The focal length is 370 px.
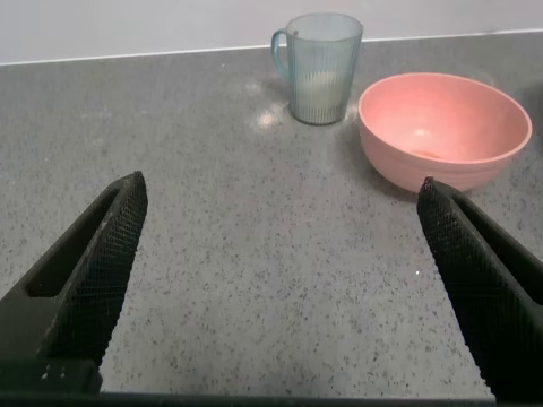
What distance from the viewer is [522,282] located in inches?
3.37

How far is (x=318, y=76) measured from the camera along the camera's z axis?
1.329ft

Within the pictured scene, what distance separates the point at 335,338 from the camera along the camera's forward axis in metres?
0.268

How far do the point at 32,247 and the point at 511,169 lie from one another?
487 millimetres

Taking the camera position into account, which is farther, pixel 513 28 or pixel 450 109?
pixel 513 28

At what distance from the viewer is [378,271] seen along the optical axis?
0.308 metres

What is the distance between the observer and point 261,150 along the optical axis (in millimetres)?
424

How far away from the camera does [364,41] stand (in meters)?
0.620

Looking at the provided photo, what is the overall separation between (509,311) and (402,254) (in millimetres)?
249

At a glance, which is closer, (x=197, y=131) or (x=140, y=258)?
(x=140, y=258)

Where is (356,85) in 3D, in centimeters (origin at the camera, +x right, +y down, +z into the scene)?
(11.9, -16.6, 52.0)

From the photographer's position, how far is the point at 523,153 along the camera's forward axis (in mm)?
412

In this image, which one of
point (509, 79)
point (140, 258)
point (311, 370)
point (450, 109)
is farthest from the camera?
point (509, 79)

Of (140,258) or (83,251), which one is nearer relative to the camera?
(83,251)

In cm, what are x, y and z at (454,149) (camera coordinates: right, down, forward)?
(19.4, -5.7, 39.9)

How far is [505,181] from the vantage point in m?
0.381

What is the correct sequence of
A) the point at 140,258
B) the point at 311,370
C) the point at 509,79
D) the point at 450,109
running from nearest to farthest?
1. the point at 311,370
2. the point at 140,258
3. the point at 450,109
4. the point at 509,79

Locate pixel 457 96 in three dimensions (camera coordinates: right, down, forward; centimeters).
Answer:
(19.3, -11.1, 38.9)

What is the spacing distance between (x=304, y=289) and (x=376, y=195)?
0.436 feet

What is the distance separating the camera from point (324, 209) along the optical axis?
35.8cm

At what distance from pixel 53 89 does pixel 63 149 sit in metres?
0.177

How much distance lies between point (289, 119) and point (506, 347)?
0.413m

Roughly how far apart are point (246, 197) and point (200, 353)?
161mm
